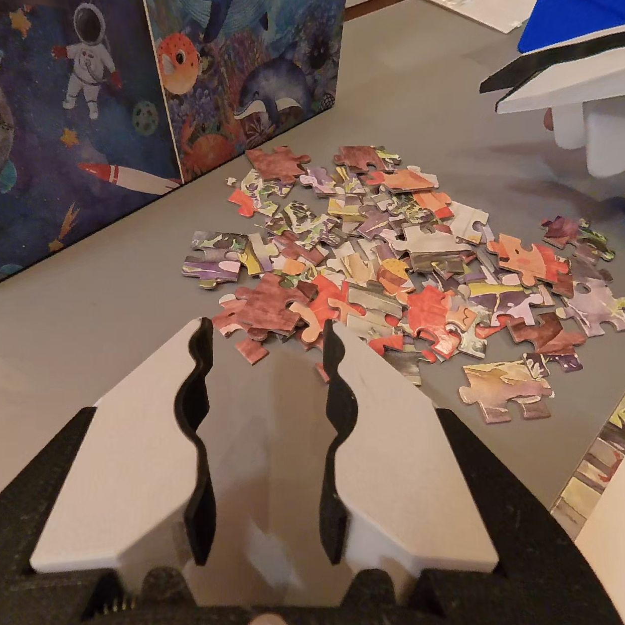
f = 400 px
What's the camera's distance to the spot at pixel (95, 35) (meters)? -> Around 0.187m.
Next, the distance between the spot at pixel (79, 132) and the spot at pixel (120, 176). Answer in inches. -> Around 1.2in.
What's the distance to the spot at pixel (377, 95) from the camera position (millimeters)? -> Around 365mm.
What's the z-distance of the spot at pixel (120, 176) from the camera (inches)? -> Around 8.9in.
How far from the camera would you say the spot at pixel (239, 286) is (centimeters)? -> Around 22.0cm.
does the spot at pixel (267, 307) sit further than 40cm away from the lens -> No.
